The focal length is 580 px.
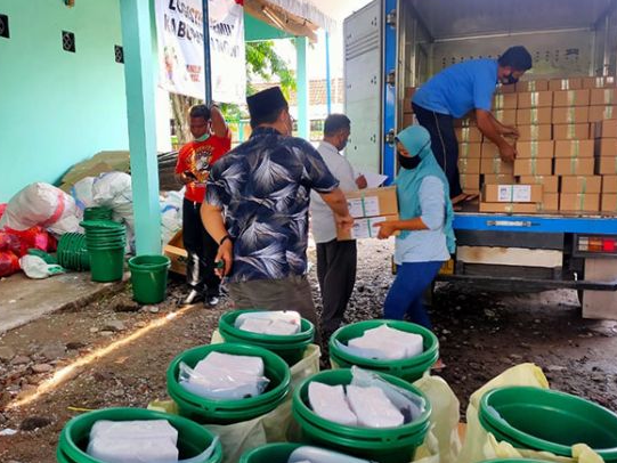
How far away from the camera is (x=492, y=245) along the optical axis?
176 inches

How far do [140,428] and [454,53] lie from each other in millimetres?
5885

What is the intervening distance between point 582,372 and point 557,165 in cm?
156

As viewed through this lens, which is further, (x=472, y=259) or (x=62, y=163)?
(x=62, y=163)

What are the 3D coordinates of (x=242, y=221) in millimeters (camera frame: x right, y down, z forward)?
(-306, -45, 2641)

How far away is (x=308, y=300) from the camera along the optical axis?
2.75 metres

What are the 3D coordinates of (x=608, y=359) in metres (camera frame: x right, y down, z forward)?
(2.10, 0.90, 4.17)

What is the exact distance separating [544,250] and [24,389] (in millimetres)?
3732

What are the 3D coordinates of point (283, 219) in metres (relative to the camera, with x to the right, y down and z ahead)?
(-0.12, -0.06, 2.64)

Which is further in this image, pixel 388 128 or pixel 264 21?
pixel 264 21

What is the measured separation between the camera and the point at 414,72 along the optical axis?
569 cm

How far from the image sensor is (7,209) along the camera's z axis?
6.65 meters

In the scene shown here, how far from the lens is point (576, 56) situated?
610 centimetres

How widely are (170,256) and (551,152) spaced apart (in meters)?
3.74

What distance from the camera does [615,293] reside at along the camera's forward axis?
458cm

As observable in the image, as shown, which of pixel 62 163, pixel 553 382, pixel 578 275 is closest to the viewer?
pixel 553 382

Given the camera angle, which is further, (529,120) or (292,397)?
(529,120)

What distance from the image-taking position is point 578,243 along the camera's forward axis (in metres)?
4.34

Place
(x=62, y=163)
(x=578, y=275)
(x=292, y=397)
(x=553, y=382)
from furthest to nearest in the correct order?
(x=62, y=163) → (x=578, y=275) → (x=553, y=382) → (x=292, y=397)

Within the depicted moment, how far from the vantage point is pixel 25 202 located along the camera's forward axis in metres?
6.53

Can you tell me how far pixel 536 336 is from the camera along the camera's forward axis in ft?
15.3

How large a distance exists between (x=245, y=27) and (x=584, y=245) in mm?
8716

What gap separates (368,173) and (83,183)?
4483mm
